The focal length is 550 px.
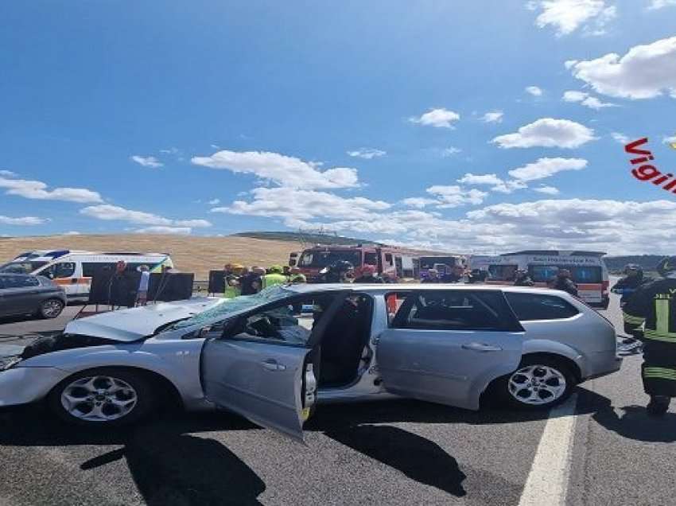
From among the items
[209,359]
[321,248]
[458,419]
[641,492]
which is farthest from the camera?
[321,248]

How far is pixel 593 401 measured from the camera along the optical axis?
5.99 m

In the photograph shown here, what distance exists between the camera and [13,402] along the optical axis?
440 centimetres

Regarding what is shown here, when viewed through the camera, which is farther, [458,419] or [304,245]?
[304,245]

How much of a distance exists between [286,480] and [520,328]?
9.25 feet

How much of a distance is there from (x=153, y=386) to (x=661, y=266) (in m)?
5.52

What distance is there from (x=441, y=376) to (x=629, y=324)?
2325mm

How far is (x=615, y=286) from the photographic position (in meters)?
22.2

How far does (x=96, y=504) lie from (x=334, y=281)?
8662 mm

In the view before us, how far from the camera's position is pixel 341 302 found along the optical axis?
4.47 m

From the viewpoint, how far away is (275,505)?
334 centimetres

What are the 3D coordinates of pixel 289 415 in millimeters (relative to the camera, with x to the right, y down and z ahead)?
(-318, 1074, 3654)

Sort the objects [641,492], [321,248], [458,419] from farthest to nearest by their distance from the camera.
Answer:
[321,248] → [458,419] → [641,492]

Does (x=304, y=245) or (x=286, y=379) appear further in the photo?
(x=304, y=245)

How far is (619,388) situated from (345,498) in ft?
15.2

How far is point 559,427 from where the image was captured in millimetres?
5023

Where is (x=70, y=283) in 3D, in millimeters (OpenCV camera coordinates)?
(-8795, 1006, 18188)

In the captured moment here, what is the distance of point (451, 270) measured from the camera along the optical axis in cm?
3061

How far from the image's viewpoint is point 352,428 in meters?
4.85

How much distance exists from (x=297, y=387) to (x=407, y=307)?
6.28 ft

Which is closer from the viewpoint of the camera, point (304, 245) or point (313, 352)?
point (313, 352)

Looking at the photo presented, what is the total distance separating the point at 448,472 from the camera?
154 inches

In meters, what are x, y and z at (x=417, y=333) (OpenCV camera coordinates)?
(0.75, 0.75, 5.16)
